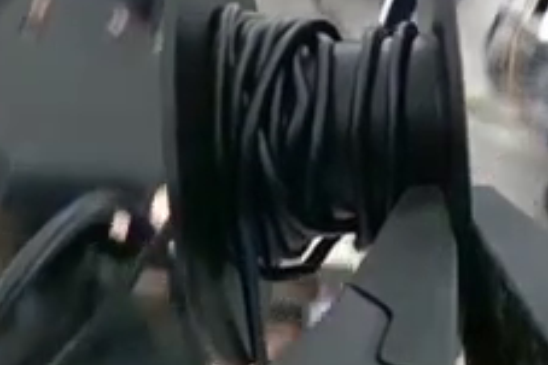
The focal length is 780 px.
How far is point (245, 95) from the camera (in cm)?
11.8
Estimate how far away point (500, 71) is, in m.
4.14
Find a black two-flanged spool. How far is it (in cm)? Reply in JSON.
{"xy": [312, 114], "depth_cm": 11.7}
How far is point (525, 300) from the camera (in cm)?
7.1
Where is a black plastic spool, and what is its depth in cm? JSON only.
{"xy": [199, 240], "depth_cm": 11.0}
